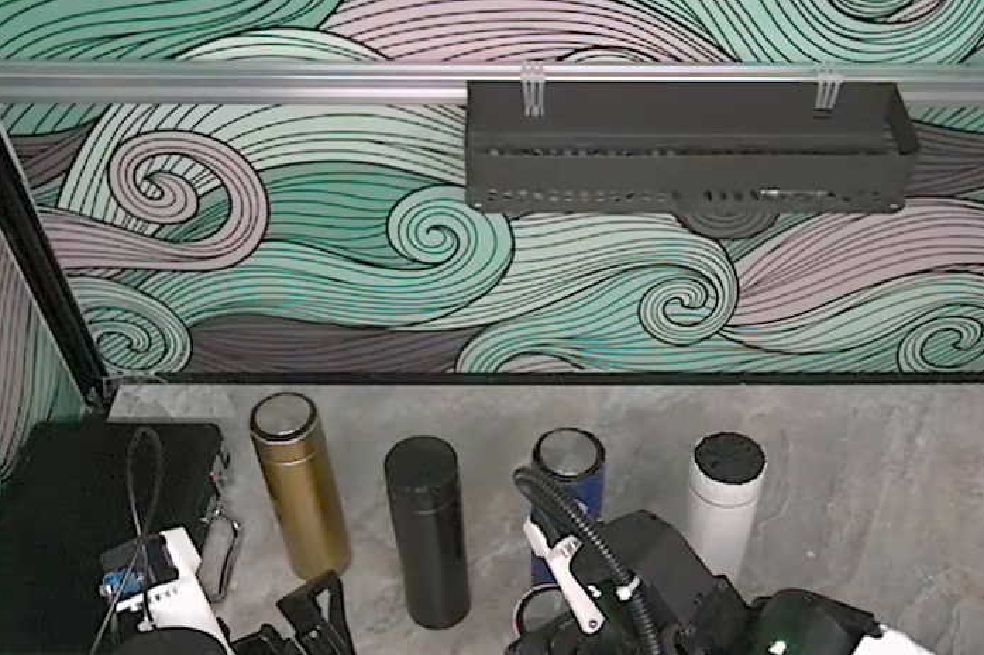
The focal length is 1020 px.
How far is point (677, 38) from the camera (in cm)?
96.1
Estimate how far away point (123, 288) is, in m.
1.183
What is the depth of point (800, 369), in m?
1.277
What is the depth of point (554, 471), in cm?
87.0
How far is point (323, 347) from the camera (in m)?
1.237
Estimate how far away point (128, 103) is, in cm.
101.1
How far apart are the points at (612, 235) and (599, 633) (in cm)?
58.0
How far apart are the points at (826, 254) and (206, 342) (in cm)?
73.8
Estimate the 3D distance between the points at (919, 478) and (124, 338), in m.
0.945
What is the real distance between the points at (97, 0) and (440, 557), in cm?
59.9
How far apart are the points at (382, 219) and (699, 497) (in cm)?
49.0
